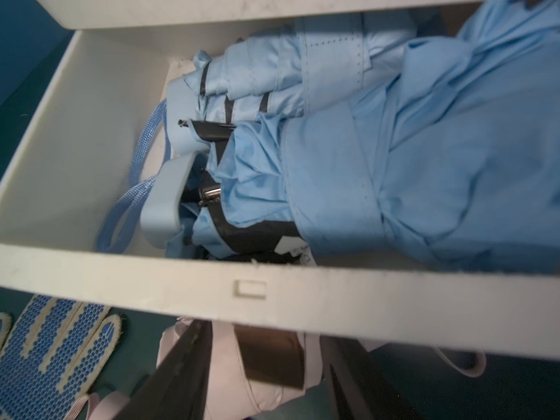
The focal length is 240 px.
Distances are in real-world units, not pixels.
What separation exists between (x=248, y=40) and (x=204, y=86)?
0.125ft

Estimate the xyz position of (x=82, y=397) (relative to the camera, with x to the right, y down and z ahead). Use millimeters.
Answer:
(-159, 140, 181)

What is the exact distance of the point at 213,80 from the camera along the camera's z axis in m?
0.146

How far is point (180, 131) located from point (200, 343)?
4.98 inches

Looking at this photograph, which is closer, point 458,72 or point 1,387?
point 458,72

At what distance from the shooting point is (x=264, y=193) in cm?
10.9

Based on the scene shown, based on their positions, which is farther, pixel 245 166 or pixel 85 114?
pixel 85 114

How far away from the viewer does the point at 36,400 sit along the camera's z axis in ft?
0.616

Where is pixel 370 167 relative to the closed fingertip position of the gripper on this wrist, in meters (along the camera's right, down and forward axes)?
(0.040, -0.062, -0.008)

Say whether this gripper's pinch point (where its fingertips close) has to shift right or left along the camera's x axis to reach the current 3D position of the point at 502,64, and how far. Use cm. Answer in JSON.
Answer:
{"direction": "right", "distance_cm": 8.1}

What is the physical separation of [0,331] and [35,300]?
40 mm

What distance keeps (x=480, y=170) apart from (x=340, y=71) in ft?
0.272

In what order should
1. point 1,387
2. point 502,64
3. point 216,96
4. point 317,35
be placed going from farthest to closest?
1. point 1,387
2. point 216,96
3. point 317,35
4. point 502,64

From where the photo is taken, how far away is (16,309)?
8.77 inches

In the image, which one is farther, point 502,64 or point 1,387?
point 1,387

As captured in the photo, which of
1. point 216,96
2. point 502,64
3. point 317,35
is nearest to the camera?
point 502,64

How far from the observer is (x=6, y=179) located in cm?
10.6

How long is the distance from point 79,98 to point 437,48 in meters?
0.189

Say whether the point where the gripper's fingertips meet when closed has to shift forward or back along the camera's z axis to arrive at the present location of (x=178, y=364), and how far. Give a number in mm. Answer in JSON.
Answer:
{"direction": "back", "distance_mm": 32}

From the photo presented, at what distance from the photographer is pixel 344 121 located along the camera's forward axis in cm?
9.6

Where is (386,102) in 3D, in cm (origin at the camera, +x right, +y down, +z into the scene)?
(4.4, -4.2, 10.1)

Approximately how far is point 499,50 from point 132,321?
28.1cm

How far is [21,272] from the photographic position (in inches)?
3.62

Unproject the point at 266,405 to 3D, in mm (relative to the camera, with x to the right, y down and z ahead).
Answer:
(-9, 111, 148)

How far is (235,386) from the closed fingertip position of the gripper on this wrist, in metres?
0.078

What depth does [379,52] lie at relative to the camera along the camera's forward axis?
0.124m

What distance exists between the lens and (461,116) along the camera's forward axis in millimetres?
78
